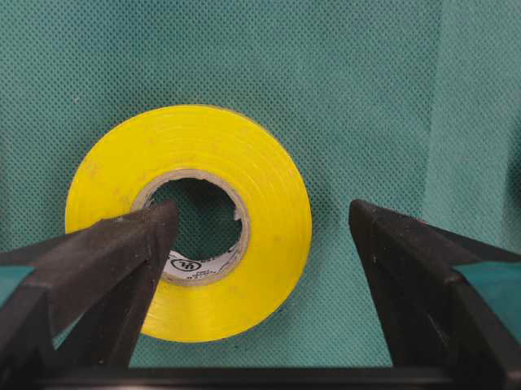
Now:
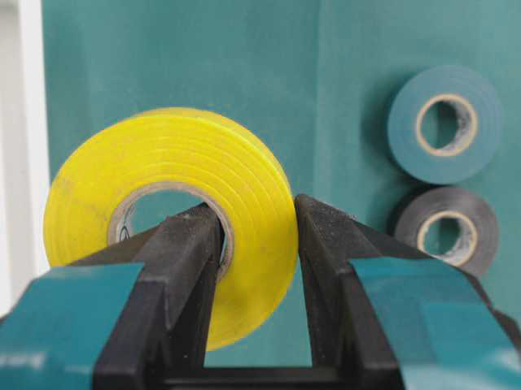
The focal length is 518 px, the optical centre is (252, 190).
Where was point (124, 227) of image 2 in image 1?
moved
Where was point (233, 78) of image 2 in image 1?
[276, 47]
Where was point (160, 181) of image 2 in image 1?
moved
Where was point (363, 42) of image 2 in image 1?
out of view
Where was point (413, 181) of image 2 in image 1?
out of view
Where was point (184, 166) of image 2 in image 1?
moved
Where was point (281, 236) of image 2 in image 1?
moved
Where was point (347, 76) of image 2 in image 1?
[506, 51]
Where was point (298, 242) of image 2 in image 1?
moved
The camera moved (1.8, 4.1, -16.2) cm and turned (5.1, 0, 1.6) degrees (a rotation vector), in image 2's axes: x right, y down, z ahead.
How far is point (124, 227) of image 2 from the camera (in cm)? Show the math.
Match in image 1: it moved, so can't triangulate
Depth ≈ 13.3 cm
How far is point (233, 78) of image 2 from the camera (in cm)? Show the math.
Match in image 1: (276, 47)
Lens distortion: small
Without the rotation = (276, 47) rotated by (-5.1, 0, -1.6) degrees = (272, 95)
Parallax in x = 272 - 233 = 39 px
Pixels from centre = 272 - 252 = 20 px
Depth = (focal length * move right - pixels from centre * move ahead) / parallax = (518 * 1.8 - 20 * (-16.2)) / 39 = (932.4 - (-324)) / 39 = 1256.4 / 39 = 32.2 cm
